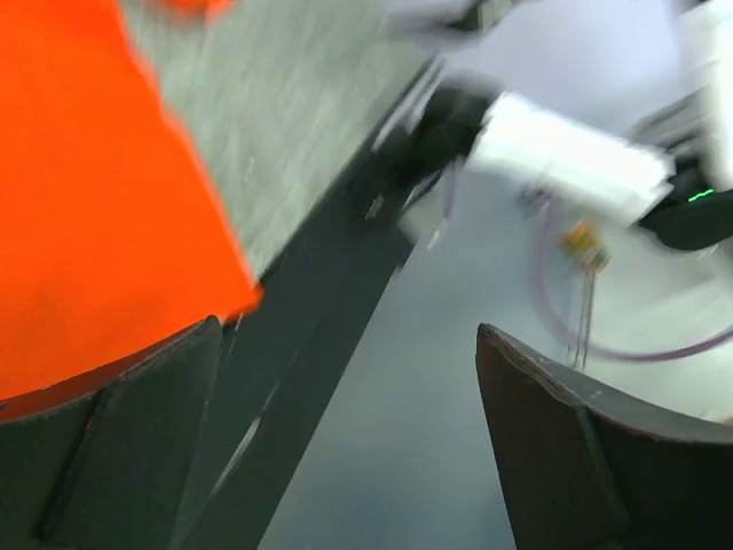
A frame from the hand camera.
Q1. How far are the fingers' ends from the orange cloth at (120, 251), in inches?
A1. 11 in

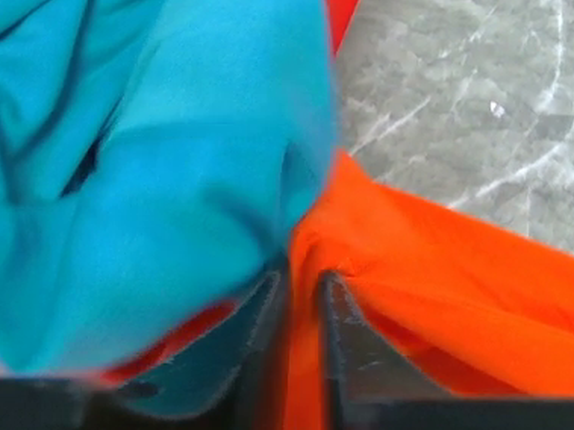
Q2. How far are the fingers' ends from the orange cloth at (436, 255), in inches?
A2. 4 in

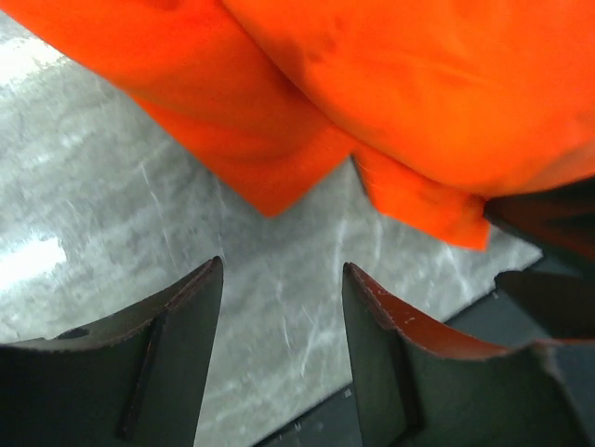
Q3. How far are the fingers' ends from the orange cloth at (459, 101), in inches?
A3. 4 in

